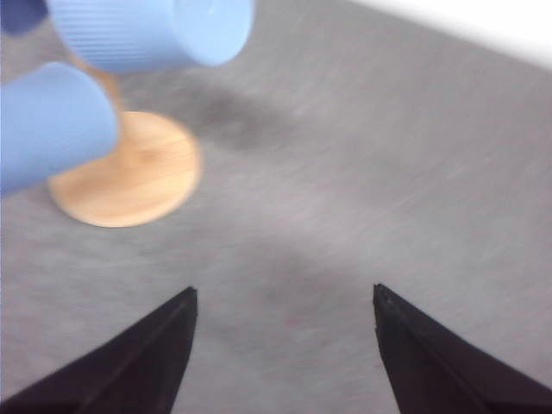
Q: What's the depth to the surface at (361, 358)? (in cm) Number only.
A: 36.1
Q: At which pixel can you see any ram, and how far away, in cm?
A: no ram in view
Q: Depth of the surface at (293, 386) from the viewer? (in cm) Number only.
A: 34.1
